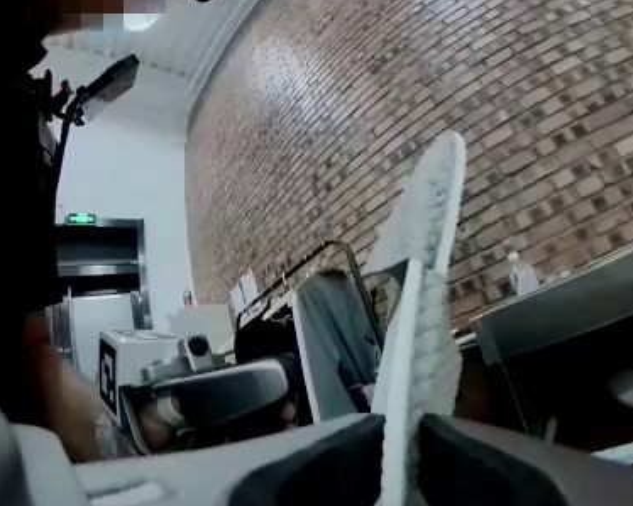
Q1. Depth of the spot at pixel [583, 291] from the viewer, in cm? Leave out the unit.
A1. 20.6

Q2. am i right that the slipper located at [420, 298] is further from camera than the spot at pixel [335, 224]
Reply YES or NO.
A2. NO

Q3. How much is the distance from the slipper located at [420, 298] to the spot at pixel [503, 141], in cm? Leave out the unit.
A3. 91.0

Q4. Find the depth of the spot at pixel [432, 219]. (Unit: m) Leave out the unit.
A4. 0.120

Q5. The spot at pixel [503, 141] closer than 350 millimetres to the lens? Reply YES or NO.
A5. NO

